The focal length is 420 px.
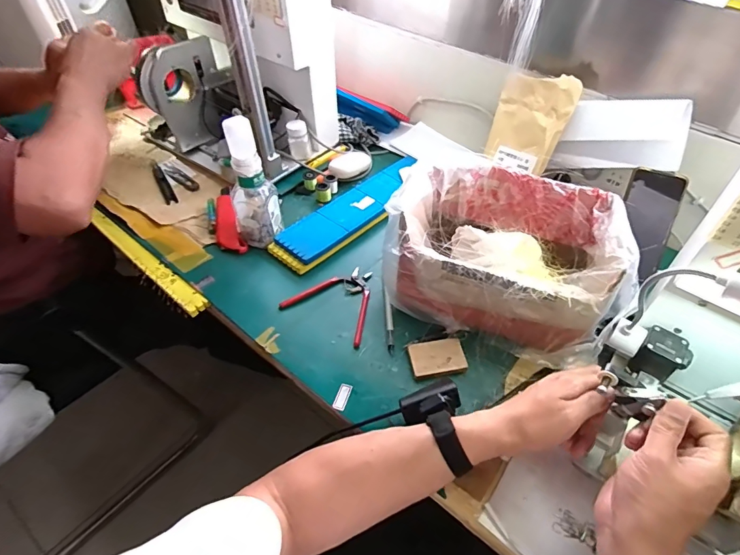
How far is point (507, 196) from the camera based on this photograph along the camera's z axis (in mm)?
586

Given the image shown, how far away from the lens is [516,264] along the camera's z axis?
59.2 cm

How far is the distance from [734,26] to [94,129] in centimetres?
163.4

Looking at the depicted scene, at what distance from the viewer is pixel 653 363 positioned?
1.483 ft

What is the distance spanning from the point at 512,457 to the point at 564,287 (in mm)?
209

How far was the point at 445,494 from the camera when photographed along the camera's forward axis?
0.45 meters

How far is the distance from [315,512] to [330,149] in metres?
0.69

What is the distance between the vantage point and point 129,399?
108.4 cm

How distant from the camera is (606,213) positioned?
53.8 centimetres

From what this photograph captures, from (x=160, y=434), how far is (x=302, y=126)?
2.801 feet

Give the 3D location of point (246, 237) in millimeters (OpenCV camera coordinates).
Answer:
(-201, -67, 722)

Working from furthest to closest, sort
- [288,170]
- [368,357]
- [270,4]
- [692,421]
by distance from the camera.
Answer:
[288,170]
[270,4]
[368,357]
[692,421]

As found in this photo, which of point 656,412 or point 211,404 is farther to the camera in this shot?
point 211,404

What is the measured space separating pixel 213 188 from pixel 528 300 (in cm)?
61.0

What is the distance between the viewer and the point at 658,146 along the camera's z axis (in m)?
0.62

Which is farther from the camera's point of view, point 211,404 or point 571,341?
point 211,404

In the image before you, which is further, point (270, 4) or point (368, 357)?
point (270, 4)

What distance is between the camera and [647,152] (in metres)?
0.63

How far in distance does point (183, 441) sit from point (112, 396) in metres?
0.21

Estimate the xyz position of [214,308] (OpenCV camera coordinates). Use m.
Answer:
(-0.219, 0.044, 0.628)

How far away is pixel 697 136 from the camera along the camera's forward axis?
63.3 centimetres

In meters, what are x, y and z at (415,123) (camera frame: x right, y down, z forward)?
(0.109, -0.353, 0.957)

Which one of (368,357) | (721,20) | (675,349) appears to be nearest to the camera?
(675,349)
